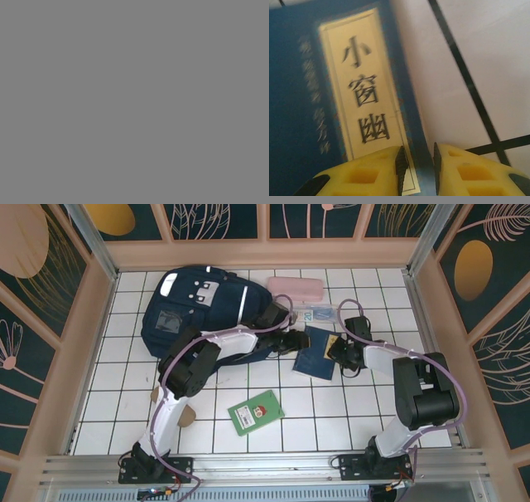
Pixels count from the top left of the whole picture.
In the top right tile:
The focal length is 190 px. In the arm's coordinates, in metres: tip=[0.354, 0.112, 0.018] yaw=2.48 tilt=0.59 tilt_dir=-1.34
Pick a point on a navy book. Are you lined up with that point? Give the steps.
Navy book: pixel (302, 112)
Going straight down, the gripper lands at: (417, 155)
Gap right in the image ≈ -0.071 m
Gap up in the image ≈ 0.017 m
Image right, in the arm's axes = (cos(yaw), sin(yaw)) = (cos(2.48), sin(2.48)) = (-0.789, 0.614)
Image up, in the arm's axes = (-sin(yaw), cos(yaw)) = (-0.614, -0.789)
Move = gap right × image right + gap up × image up = -0.071 × (-0.789, 0.614) + 0.017 × (-0.614, -0.789) = (0.046, -0.057) m
Goal = tip + move = (0.354, 0.112) + (0.046, -0.057) = (0.400, 0.055) m
Distance to move = √(0.046² + (-0.057)²) = 0.073 m
Lined up (within 0.02 m)? 0.073 ≥ 0.02, so no
